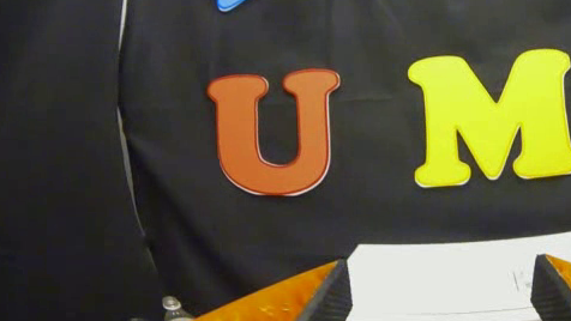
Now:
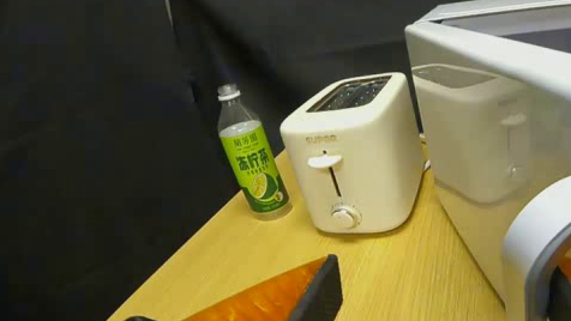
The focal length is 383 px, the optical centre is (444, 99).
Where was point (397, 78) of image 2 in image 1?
out of view
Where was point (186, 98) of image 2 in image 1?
[146, 258]
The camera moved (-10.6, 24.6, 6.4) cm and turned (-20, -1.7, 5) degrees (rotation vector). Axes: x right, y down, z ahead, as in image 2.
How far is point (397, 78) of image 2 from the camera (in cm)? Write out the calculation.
Match in image 1: out of view, so can't triangulate
Depth by eye ≈ 49.8 cm
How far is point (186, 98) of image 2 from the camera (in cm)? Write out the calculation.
Match in image 1: (146, 258)
Lens distortion: too large to triangulate
Depth by eye ≈ 68.4 cm
